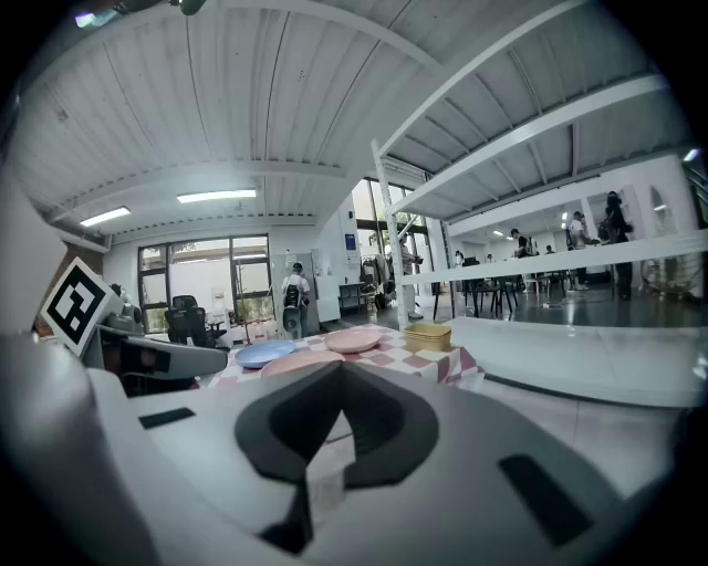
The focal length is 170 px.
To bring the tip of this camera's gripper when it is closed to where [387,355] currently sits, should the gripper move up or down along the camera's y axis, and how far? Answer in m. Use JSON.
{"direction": "down", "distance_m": 0.196}

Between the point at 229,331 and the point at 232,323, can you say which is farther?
the point at 232,323

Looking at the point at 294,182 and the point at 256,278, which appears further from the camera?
the point at 256,278

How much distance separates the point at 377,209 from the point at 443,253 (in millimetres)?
3278

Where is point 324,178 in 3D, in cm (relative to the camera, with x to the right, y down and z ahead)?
(-32.5, -166.7, 240.5)

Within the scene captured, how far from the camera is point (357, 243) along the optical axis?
4.73 m

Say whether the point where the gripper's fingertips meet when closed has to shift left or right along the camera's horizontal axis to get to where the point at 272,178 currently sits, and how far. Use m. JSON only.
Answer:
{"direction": "left", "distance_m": 1.190}

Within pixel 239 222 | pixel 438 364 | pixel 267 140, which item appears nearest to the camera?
pixel 438 364

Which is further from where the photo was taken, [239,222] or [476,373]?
[239,222]

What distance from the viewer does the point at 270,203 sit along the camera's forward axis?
3.17 metres

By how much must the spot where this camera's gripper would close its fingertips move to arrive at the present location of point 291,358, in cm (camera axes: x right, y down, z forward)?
(-17.7, 20.9, 42.6)

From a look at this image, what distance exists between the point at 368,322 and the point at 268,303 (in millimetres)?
2408

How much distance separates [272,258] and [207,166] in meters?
2.08

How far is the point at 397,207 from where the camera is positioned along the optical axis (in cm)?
87.6

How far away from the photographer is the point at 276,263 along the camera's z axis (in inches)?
132.60

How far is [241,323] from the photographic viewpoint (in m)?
3.50

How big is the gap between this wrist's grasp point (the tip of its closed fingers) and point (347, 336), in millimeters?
706

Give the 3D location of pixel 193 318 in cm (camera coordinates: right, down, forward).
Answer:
(-188.3, 44.8, 162.4)

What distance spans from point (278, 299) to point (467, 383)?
339.3 centimetres

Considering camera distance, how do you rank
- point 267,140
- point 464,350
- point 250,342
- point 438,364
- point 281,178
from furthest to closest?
point 250,342
point 281,178
point 267,140
point 464,350
point 438,364

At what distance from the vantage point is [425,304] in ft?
13.58

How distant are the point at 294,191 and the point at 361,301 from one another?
3.07 meters

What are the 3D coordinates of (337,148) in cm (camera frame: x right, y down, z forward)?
(-9.9, -187.7, 196.6)

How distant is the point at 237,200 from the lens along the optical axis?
2.75 metres

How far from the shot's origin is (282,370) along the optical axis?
19.05 inches

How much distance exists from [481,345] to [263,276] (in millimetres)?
4168

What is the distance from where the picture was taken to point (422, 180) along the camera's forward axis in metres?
6.32
